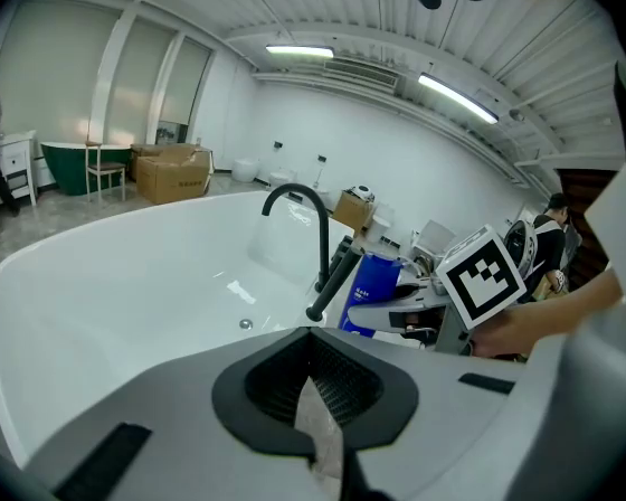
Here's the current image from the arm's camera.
Measure how much further back pixel (350, 95) is relative to pixel (252, 209). Answer in meters.
Pixel (350, 95) is farther by 1.54 m.
Camera-to-pixel (207, 159) range (meters)?
It's about 1.87 m away.
Next, the distance between pixel (252, 209) and pixel (257, 196). Answer in meters.
They're about 0.11 m apart.
For the log: distance between pixel (350, 95) and pixel (274, 144) (meters)?
Just about 2.06 m.
Is it pixel (274, 144) or pixel (362, 105) that's farther from the camera?
Pixel (274, 144) lies farther out.
Of pixel (401, 166) and pixel (257, 196), which is a longer way from the camera?
Pixel (401, 166) sits farther back.
